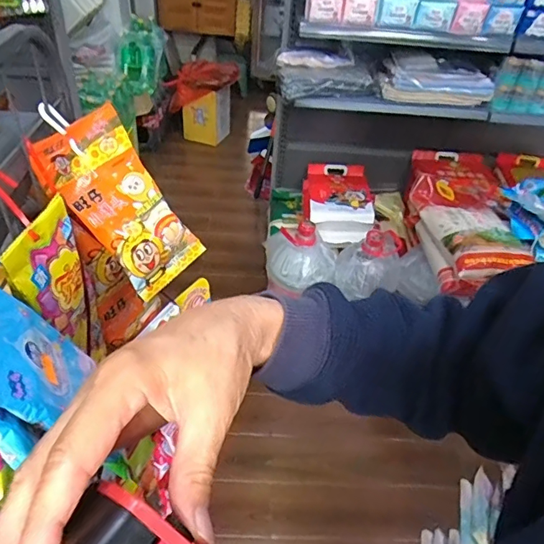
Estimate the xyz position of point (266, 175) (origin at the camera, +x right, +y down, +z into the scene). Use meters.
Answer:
(-0.029, -0.464, 2.306)

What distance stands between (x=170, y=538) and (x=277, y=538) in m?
1.216

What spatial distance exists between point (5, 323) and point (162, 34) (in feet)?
7.931

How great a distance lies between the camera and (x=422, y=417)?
0.357 meters

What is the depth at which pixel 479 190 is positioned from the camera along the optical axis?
1.732 meters

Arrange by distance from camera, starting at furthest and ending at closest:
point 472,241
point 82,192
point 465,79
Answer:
1. point 465,79
2. point 472,241
3. point 82,192

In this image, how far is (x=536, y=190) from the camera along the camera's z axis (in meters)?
1.483

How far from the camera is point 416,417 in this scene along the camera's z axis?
0.357 metres

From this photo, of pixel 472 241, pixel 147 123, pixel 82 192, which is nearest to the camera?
pixel 82 192

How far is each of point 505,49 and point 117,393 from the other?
1.617 metres

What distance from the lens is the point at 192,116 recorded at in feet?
8.284

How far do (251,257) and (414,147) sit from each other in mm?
780

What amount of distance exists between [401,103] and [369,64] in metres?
0.162

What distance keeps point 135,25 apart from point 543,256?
6.613ft

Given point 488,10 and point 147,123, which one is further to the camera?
point 147,123

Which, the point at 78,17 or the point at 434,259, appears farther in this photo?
the point at 78,17

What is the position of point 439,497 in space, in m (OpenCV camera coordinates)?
(0.470, 0.634, 1.343)

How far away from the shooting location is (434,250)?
1444 millimetres

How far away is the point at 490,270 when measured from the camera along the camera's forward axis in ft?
4.204

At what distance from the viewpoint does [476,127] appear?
168.3 centimetres

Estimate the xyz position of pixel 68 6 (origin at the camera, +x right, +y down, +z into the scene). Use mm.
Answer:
(-855, -1116, 2010)

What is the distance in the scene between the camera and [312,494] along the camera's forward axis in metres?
1.340
